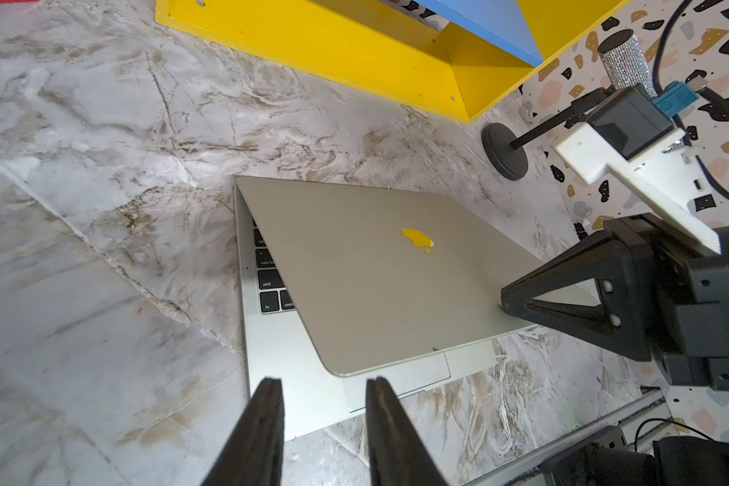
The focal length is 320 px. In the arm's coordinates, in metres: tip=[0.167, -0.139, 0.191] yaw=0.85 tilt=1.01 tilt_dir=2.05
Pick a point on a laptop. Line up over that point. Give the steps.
Laptop: pixel (376, 272)
Spot straight below the gripper: (206, 384)
Offset right in the image ≈ 0.081 m
Offset up in the image ≈ 0.064 m
Image right, in the arm's axes = (cos(yaw), sin(yaw)) = (cos(0.85), sin(0.85)) = (0.660, 0.751)
Image up, in the arm's axes = (-sin(yaw), cos(yaw)) = (-0.751, 0.660)
Move = offset right × image right + offset up × image up = 0.081 × (0.660, 0.751) + 0.064 × (-0.751, 0.660) = (0.005, 0.103) m
New position = tip + move = (0.167, -0.139) + (0.005, 0.103) = (0.172, -0.036) m
Distance to move = √(0.005² + 0.103²) = 0.103 m
Already lined up (within 0.02 m)? 0.103 ≥ 0.02, so no
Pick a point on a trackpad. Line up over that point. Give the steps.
Trackpad: pixel (410, 374)
Spot straight below the gripper: (206, 384)
Offset right in the image ≈ 0.203 m
Offset up in the image ≈ 0.005 m
Image right, in the arm's axes = (cos(yaw), sin(yaw)) = (cos(0.85), sin(0.85)) = (0.660, 0.751)
Image up, in the arm's axes = (-sin(yaw), cos(yaw)) = (-0.751, 0.660)
Move = offset right × image right + offset up × image up = 0.203 × (0.660, 0.751) + 0.005 × (-0.751, 0.660) = (0.130, 0.156) m
New position = tip + move = (0.167, -0.139) + (0.130, 0.156) = (0.297, 0.017) m
Distance to move = √(0.130² + 0.156²) = 0.203 m
Already lined up (within 0.02 m)? 0.203 ≥ 0.02, so no
